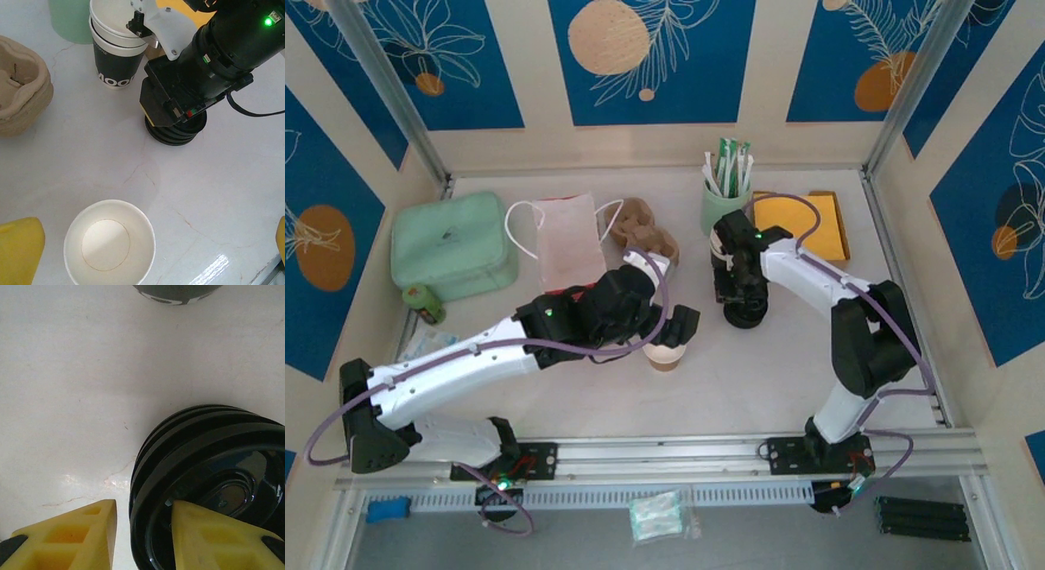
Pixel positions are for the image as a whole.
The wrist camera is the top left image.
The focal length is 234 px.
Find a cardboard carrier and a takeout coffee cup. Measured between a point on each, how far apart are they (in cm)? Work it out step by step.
Cardboard carrier: pixel (1, 88), depth ≈ 29.9 cm
Takeout coffee cup: pixel (109, 250), depth ≈ 30.1 cm
Offset in the image plane ≈ 25.1 cm
Depth offset = 30.1 − 29.9 = 0.2 cm
Distance = √(offset in the image plane² + depth offset²) = √(25.1² + 0.2²) = 25.1 cm
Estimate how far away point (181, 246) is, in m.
0.33
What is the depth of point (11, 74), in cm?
30.7
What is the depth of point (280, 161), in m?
0.43
